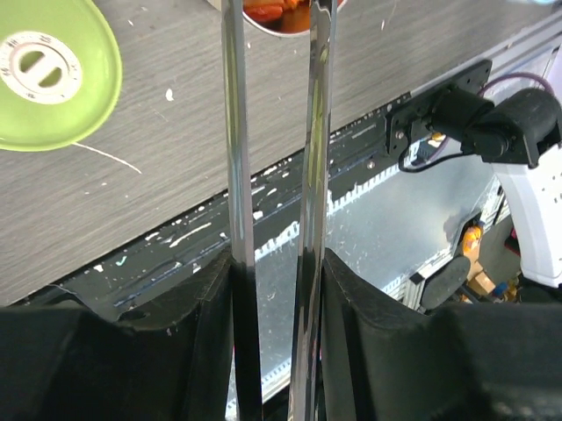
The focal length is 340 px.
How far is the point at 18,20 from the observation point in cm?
19.6

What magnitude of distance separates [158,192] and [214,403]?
262 millimetres

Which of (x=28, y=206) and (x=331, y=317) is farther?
(x=28, y=206)

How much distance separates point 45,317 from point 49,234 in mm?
305

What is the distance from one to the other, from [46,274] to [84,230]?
0.06 m

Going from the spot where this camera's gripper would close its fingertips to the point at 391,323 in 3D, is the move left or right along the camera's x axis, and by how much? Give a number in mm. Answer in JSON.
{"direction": "right", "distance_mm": 23}

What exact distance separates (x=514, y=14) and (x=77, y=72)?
555 mm

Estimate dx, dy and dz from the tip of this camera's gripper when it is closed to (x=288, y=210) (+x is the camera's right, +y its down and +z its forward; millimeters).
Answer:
(11, -19, 287)

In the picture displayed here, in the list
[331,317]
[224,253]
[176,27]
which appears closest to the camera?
[331,317]

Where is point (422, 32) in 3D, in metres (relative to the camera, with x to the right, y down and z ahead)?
(0.165, -0.210, 0.399)

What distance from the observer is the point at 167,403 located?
0.06 metres

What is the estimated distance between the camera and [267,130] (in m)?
0.35

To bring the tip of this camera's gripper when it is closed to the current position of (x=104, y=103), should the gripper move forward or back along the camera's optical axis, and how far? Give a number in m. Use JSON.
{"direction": "forward", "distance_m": 0.091}

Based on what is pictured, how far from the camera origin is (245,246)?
113 mm

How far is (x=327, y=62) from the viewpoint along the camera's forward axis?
0.390ft

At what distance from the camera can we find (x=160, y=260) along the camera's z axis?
0.37 m

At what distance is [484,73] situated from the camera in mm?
500

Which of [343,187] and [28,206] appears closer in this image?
[28,206]

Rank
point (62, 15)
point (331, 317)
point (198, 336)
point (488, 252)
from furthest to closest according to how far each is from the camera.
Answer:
point (488, 252)
point (62, 15)
point (331, 317)
point (198, 336)

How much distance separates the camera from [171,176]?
12.64 inches

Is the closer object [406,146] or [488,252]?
[406,146]

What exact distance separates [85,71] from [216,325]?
215 mm

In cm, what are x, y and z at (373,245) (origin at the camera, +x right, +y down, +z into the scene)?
(16.7, 6.0, 62.5)

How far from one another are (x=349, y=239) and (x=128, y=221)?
35.5 centimetres

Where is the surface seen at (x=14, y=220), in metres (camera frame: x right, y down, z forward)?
(-0.208, 0.007, 0.265)

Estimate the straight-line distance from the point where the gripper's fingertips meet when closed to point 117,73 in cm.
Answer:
17.8

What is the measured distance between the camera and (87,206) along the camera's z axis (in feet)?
0.96
